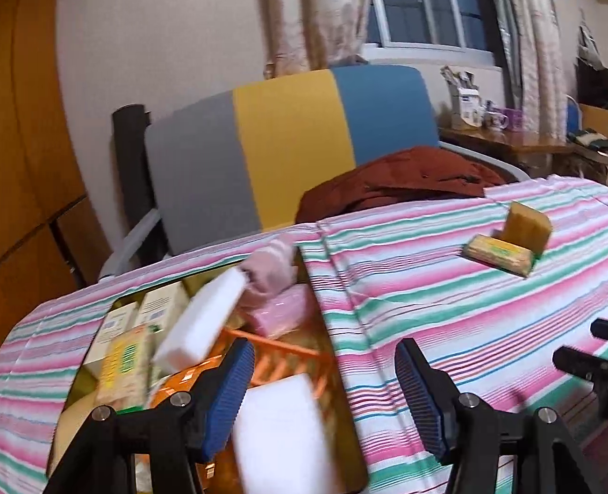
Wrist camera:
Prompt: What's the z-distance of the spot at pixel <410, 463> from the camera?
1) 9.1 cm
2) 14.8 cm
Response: 2)

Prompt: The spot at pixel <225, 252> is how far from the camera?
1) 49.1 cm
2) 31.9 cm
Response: 1)

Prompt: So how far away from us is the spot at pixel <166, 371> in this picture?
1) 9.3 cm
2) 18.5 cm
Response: 2)

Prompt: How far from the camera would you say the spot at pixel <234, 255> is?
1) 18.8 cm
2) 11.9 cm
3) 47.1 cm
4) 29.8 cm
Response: 3)

